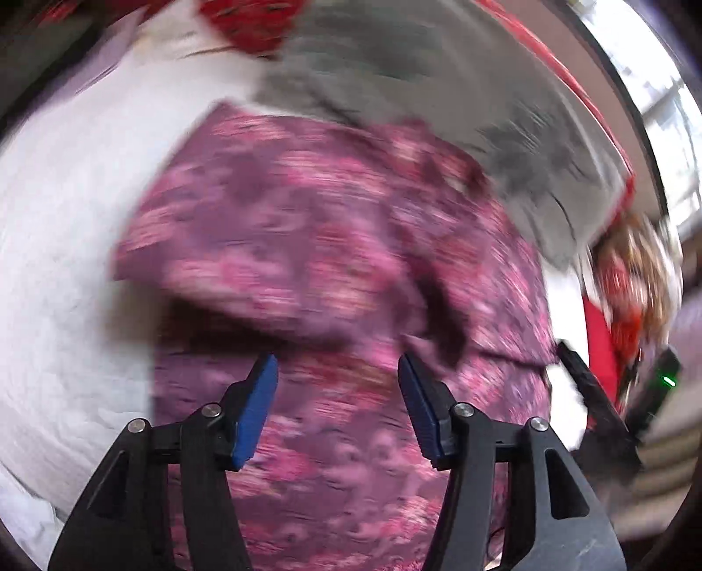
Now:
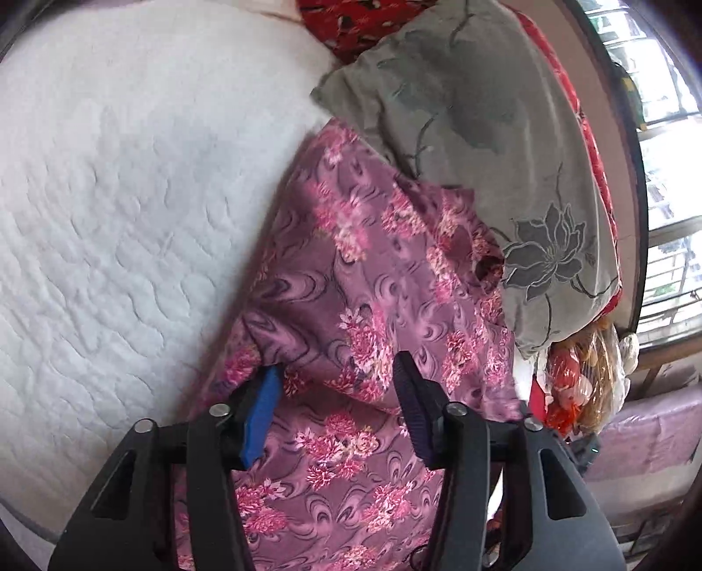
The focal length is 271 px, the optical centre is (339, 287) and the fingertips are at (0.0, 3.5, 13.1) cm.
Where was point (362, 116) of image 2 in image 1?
[298, 97]
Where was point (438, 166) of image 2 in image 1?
[380, 109]
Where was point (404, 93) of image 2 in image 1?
[323, 62]
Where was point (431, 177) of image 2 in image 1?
[378, 120]
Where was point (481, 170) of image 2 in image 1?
[423, 96]
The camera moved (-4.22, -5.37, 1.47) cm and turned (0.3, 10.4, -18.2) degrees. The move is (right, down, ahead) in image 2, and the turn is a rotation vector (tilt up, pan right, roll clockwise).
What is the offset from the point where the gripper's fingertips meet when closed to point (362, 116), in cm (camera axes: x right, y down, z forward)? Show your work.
In image 1: (298, 97)
Lens distortion: large, but it has little effect on this depth
With the camera's turn undone = (298, 97) rotated by (-0.3, -10.4, 18.2) degrees = (311, 83)
Parallax in x = 311 − 362 = -51 px
Pixels from centre = 311 − 339 = -28 px
Depth = (focal length × move right − pixels from centre × move ahead) / parallax = (271 × (-4.22) − (-28) × 1.47) / (-51) = (-1143.62 − (-41.16)) / (-51) = -1102.46 / (-51) = 21.6 cm
Right of the camera ≈ 2.1 cm
Down from the camera ≈ -15.9 cm
Offset = (right, down, depth) − fingertips = (2.1, -15.9, 21.6) − (0.0, 3.5, 13.1) = (2.1, -19.4, 8.5) cm
If I closed now, would that point be between the fingertips? no
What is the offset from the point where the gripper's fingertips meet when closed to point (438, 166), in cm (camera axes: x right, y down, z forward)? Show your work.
In image 1: (380, 109)
Lens distortion: too large to triangulate
Depth ≈ 24.6 cm
Right of the camera ≈ 10.1 cm
Down from the camera ≈ -12.4 cm
Offset = (right, down, depth) − fingertips = (10.1, -12.4, 24.6) − (0.0, 3.5, 13.1) = (10.1, -15.9, 11.5) cm
If I closed now, would that point be between the fingertips? no
